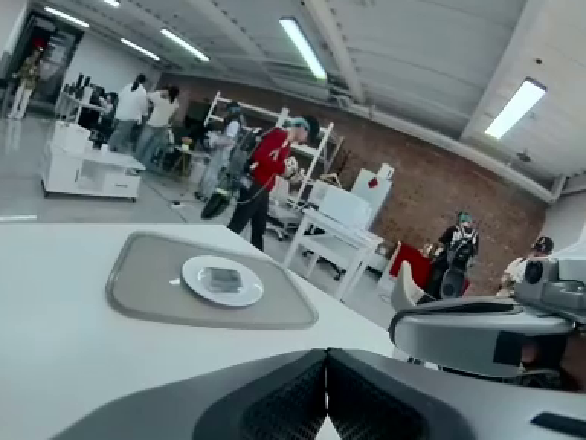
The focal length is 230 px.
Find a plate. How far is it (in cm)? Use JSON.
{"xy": [193, 281], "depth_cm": 35.6}
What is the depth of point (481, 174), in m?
3.408
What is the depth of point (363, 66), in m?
2.971
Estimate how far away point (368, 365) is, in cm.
8.6
